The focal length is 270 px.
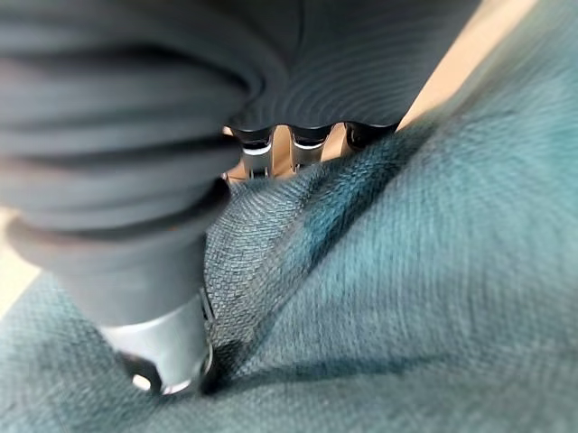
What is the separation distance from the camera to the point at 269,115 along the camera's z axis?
0.261ft

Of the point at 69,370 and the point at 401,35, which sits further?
the point at 69,370

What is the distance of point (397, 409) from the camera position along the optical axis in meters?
0.068

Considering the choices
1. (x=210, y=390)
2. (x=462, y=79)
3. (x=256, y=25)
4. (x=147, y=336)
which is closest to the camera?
(x=256, y=25)

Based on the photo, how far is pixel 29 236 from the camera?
61 millimetres

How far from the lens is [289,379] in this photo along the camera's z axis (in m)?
0.096

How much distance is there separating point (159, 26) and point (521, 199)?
0.373 feet

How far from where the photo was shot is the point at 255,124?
0.263 ft

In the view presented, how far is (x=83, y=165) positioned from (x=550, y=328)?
130 mm

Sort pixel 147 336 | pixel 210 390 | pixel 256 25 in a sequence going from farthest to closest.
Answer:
pixel 210 390 > pixel 147 336 > pixel 256 25

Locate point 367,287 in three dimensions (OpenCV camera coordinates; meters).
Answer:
(0.028, 0.019, 0.089)

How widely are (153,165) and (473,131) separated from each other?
0.107 m

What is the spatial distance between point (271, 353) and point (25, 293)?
106mm

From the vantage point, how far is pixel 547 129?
8.8 centimetres

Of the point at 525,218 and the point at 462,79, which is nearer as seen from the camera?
the point at 525,218

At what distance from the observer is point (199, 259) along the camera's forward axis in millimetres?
77

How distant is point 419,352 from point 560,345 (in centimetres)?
3.7

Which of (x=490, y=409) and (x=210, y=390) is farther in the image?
(x=210, y=390)

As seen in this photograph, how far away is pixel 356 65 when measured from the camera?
0.218 feet

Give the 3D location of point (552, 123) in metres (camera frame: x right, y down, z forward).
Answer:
(0.088, -0.035, 0.087)

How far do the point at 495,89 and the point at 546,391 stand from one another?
10.6 centimetres

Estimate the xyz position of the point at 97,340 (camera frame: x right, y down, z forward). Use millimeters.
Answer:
(-67, 40, 98)

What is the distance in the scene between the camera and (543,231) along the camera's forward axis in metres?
0.091
